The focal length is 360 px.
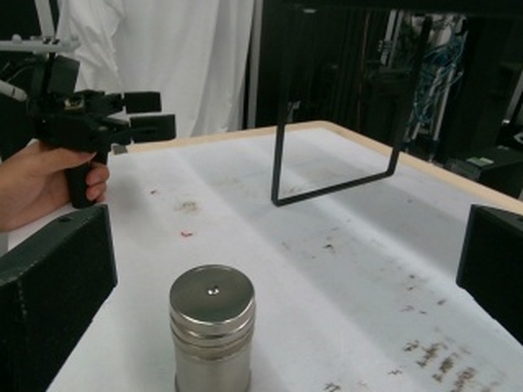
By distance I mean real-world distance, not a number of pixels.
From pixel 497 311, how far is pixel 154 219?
0.324 metres

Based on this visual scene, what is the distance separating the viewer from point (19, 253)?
0.065m

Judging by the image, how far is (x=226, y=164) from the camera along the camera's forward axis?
0.496 meters

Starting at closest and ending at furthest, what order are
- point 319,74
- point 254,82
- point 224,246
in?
1. point 224,246
2. point 254,82
3. point 319,74

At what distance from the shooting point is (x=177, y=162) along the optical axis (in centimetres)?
49.2

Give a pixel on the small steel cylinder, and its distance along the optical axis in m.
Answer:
(211, 325), 0.153 m

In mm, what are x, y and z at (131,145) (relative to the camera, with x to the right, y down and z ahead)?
(-202, -77, 546)

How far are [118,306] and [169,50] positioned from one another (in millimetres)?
1625

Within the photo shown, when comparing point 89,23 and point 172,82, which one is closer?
point 89,23

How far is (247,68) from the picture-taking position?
1.947 m

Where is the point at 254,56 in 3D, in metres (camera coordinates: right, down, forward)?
(-0.041, -0.755, 1.915)

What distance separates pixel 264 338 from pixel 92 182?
0.238 m

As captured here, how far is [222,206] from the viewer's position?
1.289 ft

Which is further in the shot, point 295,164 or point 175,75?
point 175,75

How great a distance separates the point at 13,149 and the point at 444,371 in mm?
1861

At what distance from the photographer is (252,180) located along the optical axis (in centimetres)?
45.6

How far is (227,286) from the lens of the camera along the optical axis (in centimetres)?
17.2

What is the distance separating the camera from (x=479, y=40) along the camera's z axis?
2.057 metres
